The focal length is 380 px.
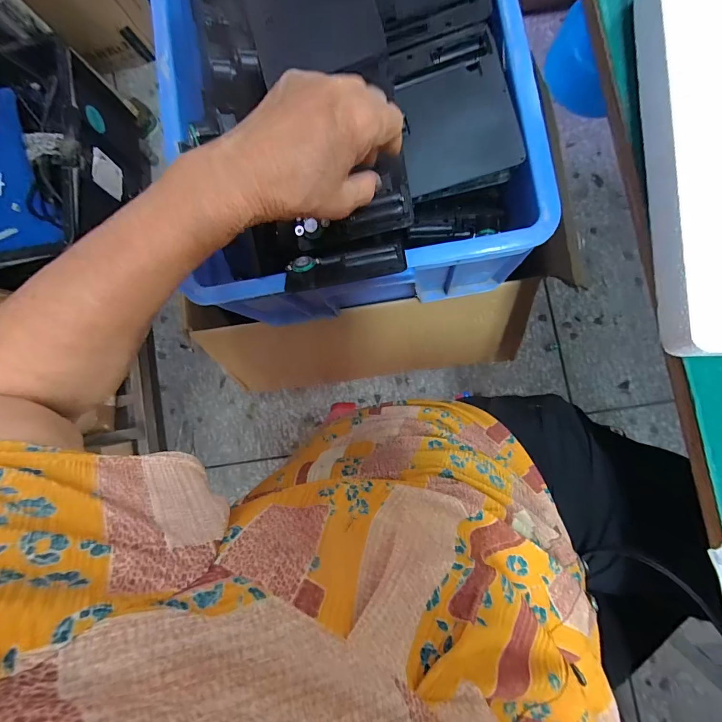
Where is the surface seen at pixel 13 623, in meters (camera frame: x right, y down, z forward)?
(-0.094, 0.071, 0.102)

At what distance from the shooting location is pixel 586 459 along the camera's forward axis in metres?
0.373

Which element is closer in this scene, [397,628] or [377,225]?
[397,628]

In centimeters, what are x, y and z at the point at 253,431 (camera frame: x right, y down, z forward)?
(-29.9, 19.7, 104.8)

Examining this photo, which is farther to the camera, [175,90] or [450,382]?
[450,382]

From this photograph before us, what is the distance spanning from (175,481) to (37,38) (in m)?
1.084

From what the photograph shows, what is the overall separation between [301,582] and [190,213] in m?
0.202

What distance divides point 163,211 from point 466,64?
11.83 inches

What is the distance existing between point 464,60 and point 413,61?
0.046 metres

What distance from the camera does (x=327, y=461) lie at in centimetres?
33.1

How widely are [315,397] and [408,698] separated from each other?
2.932 ft

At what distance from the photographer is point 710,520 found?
0.267 metres

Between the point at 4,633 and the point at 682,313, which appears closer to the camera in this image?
the point at 4,633

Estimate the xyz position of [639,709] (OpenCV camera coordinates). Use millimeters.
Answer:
(674, 844, 909)

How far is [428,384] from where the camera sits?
39.40 inches

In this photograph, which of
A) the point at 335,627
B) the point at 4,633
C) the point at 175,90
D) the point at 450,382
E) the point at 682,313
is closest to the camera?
the point at 4,633

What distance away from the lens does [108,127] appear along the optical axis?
82.5 centimetres

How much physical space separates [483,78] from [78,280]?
361 mm

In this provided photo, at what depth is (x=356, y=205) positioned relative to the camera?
27.5 centimetres

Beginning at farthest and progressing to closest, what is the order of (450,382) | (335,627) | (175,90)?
(450,382) → (175,90) → (335,627)

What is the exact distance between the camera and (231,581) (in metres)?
0.144

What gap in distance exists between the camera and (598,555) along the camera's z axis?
35.8 centimetres

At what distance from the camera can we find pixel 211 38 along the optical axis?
1.171ft
